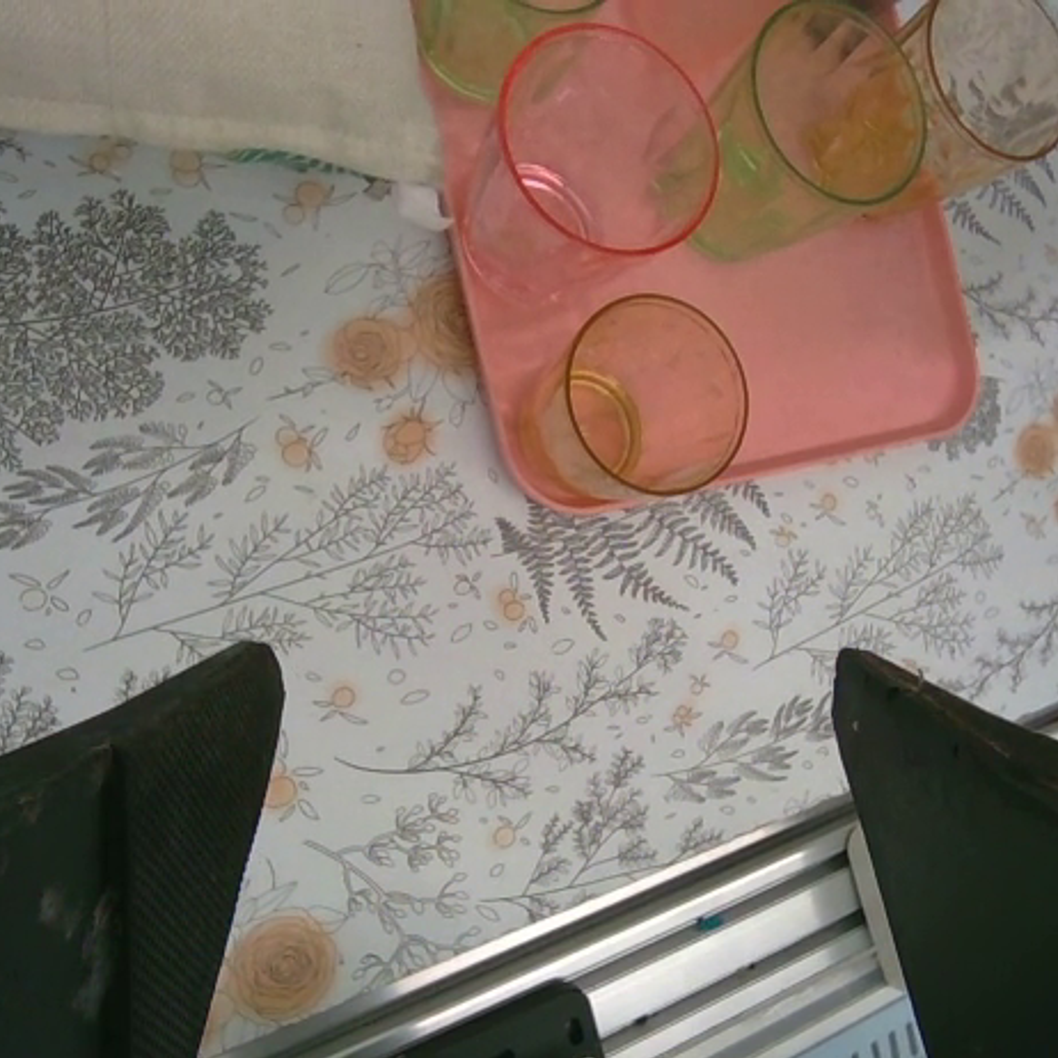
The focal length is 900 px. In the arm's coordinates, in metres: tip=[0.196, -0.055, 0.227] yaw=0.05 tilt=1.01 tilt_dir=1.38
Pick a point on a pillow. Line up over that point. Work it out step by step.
Pillow: pixel (97, 58)
Where the gripper would land: (363, 651)
Offset right in the image ~ -0.092 m
Offset up in the image ~ 0.170 m
Image right, in the arm's axes = (cos(yaw), sin(yaw)) = (cos(0.05), sin(0.05)) = (0.999, 0.050)
Image up, in the arm's axes = (-sin(yaw), cos(yaw)) = (-0.050, 0.999)
Move = offset right * image right + offset up * image up = -0.092 * (0.999, 0.050) + 0.170 * (-0.050, 0.999) = (-0.100, 0.165) m
New position = tip + move = (0.196, -0.055) + (-0.100, 0.165) = (0.096, 0.110) m
Length of the move = sqrt((-0.100)**2 + 0.165**2) = 0.193 m
Lined up already (within 0.02 m)? 0.193 >= 0.02, so no
